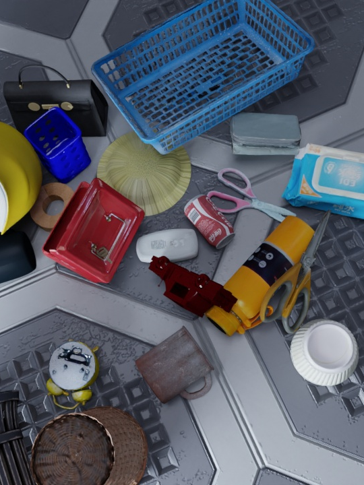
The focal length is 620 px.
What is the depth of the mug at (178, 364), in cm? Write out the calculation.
Opposite edges: (161, 341), (201, 397)
Actual size across the view ≈ 11.5 cm
Size in the image = √((201 − 161)² + (397 − 341)²) = 69 px
Distance = focal length × actual size / size in the image = 620 × 11.5 / 69 = 103.3 cm
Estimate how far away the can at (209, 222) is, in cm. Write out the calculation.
Opposite edges: (190, 199), (228, 243)
Actual size across the view ≈ 10.7 cm
Size in the image = √((228 − 190)² + (243 − 199)²) = 58 px
Distance = focal length × actual size / size in the image = 620 × 10.7 / 58 = 114.4 cm
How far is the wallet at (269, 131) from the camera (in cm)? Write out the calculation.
Opposite edges: (230, 134), (301, 134)
Actual size across the view ≈ 13.3 cm
Size in the image = 301 − 230 = 71 px
Distance = focal length × actual size / size in the image = 620 × 13.3 / 71 = 116.1 cm
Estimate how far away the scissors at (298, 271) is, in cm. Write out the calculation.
Opposite edges: (329, 211), (274, 321)
Actual size across the view ≈ 21.2 cm
Size in the image = √((329 − 274)² + (321 − 211)²) = 123 px
Distance = focal length × actual size / size in the image = 620 × 21.2 / 123 = 106.9 cm
